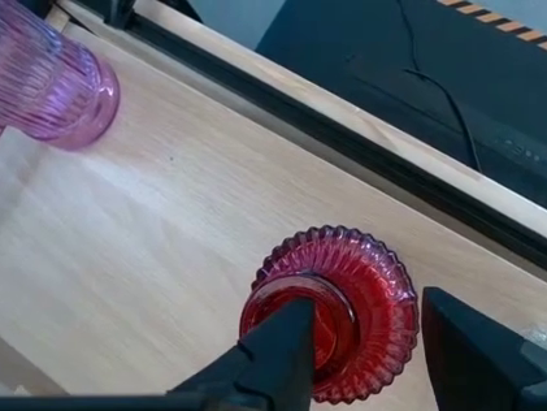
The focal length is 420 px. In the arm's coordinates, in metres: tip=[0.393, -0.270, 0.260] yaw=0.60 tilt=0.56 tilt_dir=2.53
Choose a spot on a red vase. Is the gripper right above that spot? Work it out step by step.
Red vase: pixel (334, 311)
Where the gripper would land: (370, 306)
Offset right in the image ≈ -0.007 m
Offset up in the image ≈ -0.001 m
Image right, in the arm's axes = (cos(yaw), sin(yaw)) = (cos(0.60), sin(0.60)) = (0.825, 0.565)
Image up, in the arm's axes = (-sin(yaw), cos(yaw)) = (-0.565, 0.825)
Move = offset right * image right + offset up * image up = -0.007 * (0.825, 0.565) + (-0.001) * (-0.565, 0.825) = (-0.005, -0.005) m
Goal = tip + move = (0.393, -0.270) + (-0.005, -0.005) = (0.388, -0.275) m
Distance to move = sqrt((-0.005)^2 + (-0.005)^2) = 0.007 m
Lined up (within 0.02 m)? 0.007 < 0.02, so yes
